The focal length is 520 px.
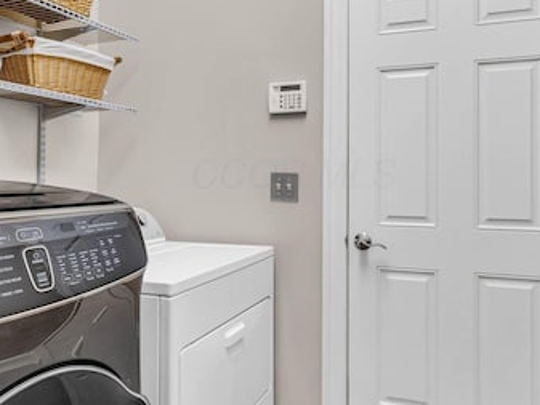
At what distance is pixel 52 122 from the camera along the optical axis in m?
2.18

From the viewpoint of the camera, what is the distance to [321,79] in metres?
1.99

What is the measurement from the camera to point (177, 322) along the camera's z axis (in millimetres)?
1400

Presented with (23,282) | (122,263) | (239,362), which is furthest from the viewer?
(239,362)

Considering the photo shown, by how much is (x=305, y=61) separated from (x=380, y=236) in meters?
0.75

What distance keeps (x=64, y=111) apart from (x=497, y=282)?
1.80 m

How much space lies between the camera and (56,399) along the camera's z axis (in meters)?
0.99

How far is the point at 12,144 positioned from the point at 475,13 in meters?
1.80

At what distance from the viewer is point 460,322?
185 centimetres

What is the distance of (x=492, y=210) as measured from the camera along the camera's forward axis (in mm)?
1794

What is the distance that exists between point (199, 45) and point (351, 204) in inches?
37.3

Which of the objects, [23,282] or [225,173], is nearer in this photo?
[23,282]

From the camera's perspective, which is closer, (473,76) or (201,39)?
(473,76)

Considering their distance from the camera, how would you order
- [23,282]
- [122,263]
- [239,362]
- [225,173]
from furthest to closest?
1. [225,173]
2. [239,362]
3. [122,263]
4. [23,282]

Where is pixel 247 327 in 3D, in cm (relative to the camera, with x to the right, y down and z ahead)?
(-8, 43, 184)

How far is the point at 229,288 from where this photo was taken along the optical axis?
171cm

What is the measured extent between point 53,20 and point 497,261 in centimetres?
188

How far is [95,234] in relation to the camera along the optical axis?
43.2 inches

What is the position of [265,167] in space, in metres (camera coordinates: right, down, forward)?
(-0.02, -0.15, 2.12)

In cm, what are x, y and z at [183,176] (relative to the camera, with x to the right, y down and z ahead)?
(-37, -12, 226)

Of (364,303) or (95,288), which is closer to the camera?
(95,288)

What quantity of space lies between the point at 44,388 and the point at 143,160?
1.49 m

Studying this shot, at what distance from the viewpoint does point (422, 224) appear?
1.89 metres
